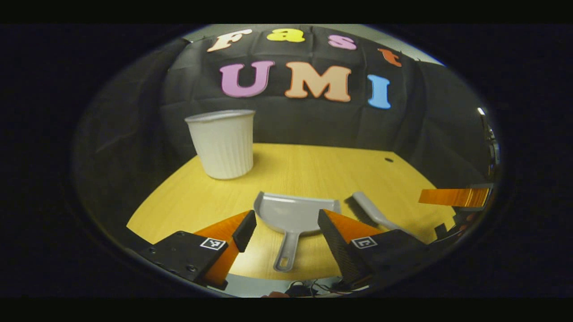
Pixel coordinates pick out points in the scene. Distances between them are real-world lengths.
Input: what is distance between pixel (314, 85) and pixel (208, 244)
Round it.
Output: ~0.63m
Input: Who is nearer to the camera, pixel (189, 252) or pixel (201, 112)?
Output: Pixel (189, 252) sits closer.
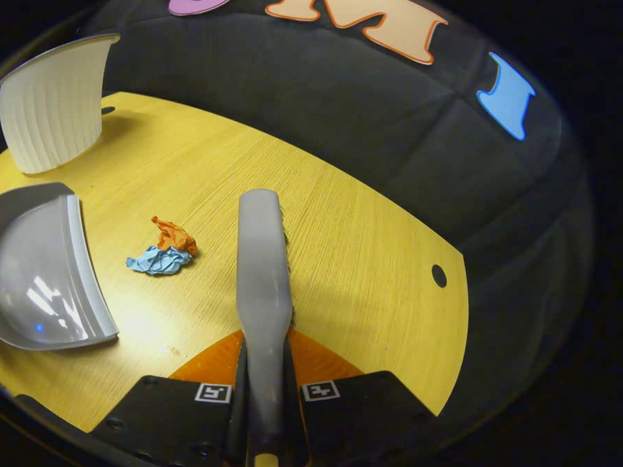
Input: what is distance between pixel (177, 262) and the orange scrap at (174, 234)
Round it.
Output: ~0.03m
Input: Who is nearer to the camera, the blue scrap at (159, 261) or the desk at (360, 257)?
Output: The blue scrap sits closer.
